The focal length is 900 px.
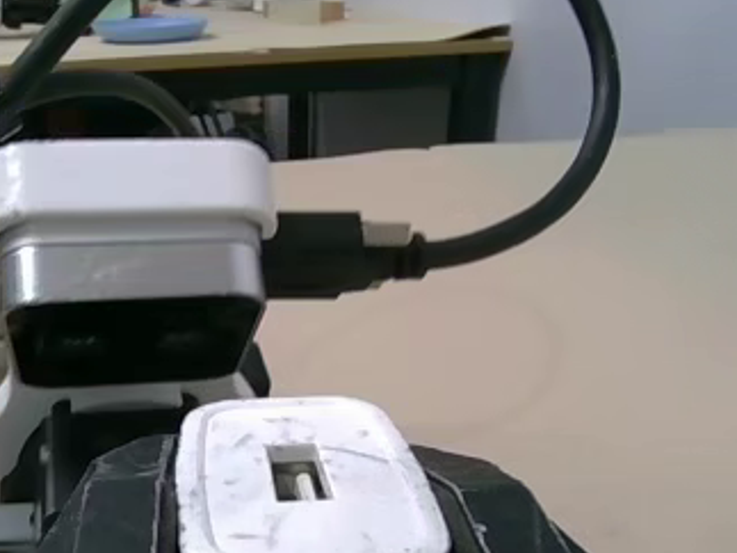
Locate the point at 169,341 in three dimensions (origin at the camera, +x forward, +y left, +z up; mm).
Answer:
(152, 34, -11)

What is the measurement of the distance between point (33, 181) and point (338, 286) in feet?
0.194

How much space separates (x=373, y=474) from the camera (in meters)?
0.078

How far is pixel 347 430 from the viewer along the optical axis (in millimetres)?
86

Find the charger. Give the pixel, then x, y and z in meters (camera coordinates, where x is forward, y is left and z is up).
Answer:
(304,522), at (0.070, 0.005, -0.019)

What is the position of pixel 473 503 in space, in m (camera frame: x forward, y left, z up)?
(0.076, -0.009, -0.019)

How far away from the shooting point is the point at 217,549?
6.6 centimetres

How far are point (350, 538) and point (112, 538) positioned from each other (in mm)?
19

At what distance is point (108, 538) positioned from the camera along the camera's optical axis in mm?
68

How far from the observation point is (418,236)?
17.2 cm

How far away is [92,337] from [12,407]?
1.51 inches

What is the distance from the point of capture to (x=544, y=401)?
358 millimetres

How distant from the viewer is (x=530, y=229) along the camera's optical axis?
0.185 m

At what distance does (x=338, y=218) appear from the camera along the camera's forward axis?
16.6cm

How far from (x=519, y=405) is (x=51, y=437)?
22.4cm
